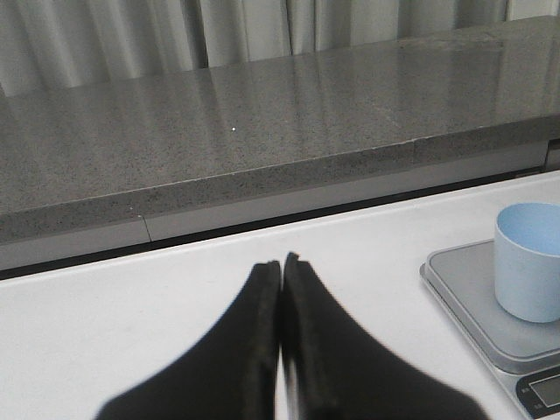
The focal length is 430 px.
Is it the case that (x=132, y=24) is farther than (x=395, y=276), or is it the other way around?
(x=132, y=24)

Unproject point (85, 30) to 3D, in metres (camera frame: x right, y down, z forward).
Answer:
(-0.453, -0.372, 1.004)

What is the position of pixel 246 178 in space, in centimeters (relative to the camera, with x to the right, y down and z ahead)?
(-4.4, -1.6, 55.3)

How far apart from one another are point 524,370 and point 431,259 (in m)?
0.13

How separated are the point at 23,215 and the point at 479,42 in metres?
0.97

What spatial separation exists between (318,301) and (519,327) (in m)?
0.35

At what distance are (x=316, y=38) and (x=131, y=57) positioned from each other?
1.516ft

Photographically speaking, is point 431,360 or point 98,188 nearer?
point 431,360

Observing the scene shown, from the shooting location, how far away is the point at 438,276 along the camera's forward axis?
1.404 ft

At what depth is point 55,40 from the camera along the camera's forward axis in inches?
38.43

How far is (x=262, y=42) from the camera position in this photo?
1082 millimetres

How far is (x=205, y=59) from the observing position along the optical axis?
110.2cm

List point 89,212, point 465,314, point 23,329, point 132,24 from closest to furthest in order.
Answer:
point 465,314 → point 23,329 → point 89,212 → point 132,24

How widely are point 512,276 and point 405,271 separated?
0.15m

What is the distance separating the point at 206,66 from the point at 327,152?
651 mm

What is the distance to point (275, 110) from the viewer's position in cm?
73.6

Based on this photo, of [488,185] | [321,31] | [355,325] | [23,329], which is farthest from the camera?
[321,31]

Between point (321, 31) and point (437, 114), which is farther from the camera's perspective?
point (321, 31)

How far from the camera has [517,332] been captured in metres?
0.36

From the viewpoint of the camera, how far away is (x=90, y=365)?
42.6 centimetres

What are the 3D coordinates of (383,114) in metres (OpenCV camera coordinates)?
(0.159, -0.118, 0.663)

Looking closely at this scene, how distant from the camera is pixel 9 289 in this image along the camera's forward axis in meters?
0.54

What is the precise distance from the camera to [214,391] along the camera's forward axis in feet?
0.20
